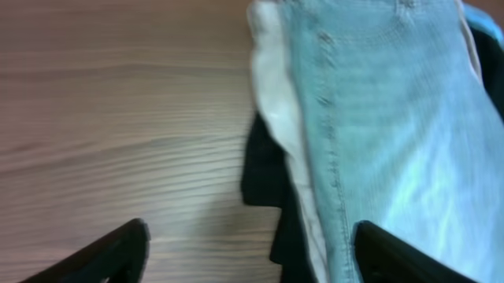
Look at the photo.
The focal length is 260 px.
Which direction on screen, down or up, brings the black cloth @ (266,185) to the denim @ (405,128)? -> Up.
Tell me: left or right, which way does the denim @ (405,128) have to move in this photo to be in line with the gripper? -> Left.
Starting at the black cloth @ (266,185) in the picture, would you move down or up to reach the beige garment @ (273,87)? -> Up.
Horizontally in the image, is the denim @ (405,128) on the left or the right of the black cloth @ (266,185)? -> Right.
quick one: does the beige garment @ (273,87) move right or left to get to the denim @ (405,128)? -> Right.
